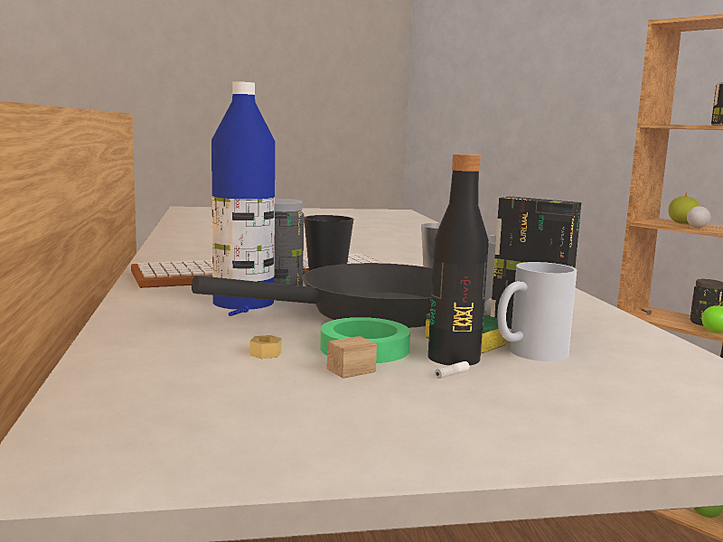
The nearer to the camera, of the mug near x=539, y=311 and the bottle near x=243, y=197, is the mug.
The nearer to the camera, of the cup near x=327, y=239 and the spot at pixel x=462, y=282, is the spot at pixel x=462, y=282.
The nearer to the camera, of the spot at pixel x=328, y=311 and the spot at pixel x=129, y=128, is the spot at pixel x=328, y=311.
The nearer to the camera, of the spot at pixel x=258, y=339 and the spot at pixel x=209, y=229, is the spot at pixel x=258, y=339.
